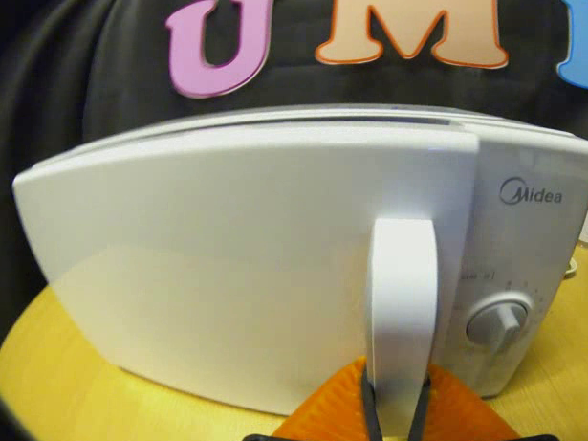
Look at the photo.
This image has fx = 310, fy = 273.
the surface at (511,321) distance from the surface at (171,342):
200 millimeters.
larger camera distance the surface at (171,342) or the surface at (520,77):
The surface at (520,77).
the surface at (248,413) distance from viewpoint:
204 millimeters.
